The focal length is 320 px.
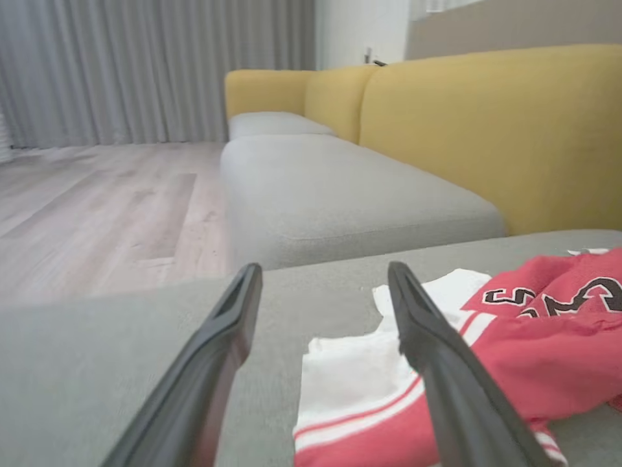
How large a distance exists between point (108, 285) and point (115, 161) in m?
1.924

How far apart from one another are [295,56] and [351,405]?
3683 millimetres

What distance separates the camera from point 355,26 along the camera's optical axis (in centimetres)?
232.5

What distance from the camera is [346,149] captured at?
1143 mm

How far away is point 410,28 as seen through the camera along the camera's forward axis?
1.653 metres

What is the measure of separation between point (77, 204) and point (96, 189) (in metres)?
0.273

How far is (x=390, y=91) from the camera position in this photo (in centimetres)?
128.2

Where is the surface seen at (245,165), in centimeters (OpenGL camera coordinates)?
(-20.0, 20.7, -99.1)

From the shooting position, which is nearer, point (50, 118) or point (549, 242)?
point (549, 242)

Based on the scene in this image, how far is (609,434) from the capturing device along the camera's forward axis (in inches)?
7.08

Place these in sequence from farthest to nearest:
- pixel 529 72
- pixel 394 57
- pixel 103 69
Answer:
pixel 103 69, pixel 394 57, pixel 529 72

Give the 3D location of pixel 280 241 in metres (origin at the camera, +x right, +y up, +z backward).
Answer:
(-0.055, -0.015, -0.573)

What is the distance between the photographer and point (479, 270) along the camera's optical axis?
369mm

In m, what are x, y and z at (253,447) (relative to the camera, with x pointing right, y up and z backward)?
(-0.035, -0.128, -0.182)

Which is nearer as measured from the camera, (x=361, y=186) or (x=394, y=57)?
(x=361, y=186)

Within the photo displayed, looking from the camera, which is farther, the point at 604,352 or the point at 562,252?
the point at 562,252

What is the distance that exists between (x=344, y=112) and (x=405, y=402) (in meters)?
1.762

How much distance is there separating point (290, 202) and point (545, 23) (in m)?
0.990

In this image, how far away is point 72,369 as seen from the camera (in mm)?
246

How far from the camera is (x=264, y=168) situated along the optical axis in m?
0.905

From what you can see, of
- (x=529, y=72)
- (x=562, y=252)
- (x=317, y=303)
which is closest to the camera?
(x=317, y=303)

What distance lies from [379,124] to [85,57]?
2.985m

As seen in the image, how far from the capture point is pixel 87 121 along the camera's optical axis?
3091 mm
